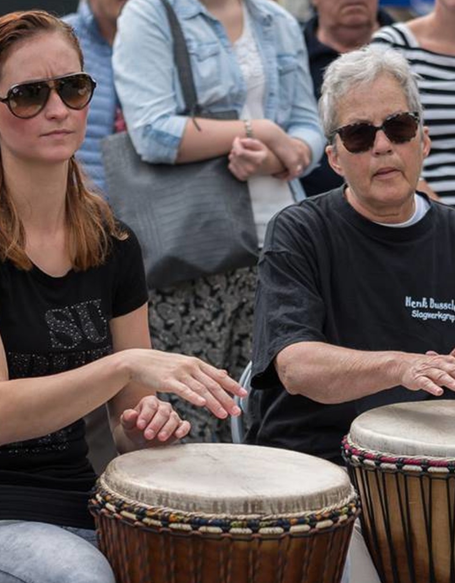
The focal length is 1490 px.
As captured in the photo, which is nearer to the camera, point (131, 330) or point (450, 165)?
point (131, 330)

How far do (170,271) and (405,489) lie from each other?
57.3 inches

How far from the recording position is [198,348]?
453cm

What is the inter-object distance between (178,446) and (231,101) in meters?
1.79

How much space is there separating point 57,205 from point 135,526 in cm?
80

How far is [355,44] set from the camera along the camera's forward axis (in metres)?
5.25

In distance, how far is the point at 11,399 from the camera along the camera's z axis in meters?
2.90

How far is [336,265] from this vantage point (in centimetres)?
358

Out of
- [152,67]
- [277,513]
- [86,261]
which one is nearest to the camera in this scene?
[277,513]

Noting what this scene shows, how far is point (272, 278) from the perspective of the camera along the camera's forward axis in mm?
3549

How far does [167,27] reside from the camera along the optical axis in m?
4.56

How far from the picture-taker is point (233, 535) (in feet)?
8.84

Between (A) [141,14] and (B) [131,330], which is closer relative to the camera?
(B) [131,330]

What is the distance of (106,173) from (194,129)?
31 cm

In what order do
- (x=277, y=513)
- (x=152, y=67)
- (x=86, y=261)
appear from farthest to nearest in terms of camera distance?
1. (x=152, y=67)
2. (x=86, y=261)
3. (x=277, y=513)

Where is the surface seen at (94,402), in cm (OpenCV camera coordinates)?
(-26, 22, 294)

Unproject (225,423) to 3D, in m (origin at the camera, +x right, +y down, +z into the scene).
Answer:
(-0.01, 0.41, 4.66)

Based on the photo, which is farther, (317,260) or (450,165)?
(450,165)

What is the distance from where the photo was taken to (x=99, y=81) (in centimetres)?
492

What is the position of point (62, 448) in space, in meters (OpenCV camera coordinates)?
(-0.35, 0.33, 3.13)

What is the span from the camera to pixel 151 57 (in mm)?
4530

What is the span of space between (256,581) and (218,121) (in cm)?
206

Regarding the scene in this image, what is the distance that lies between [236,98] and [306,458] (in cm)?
187
